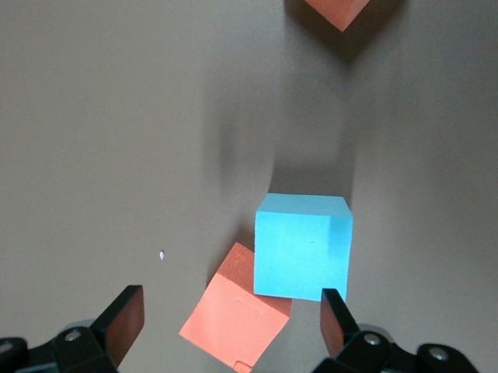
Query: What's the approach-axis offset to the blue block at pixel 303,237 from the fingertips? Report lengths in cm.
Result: 3.2 centimetres
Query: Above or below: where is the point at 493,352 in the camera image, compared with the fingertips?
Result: below
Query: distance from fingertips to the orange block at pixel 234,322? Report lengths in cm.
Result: 6.1 centimetres
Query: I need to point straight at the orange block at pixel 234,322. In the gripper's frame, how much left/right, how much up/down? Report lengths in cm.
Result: 0.2 centimetres to the left, 3.8 centimetres down
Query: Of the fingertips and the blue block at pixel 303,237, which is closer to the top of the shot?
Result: the blue block at pixel 303,237
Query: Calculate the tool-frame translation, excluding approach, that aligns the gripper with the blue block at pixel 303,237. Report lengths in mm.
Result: 44 millimetres to the right, 29 millimetres up
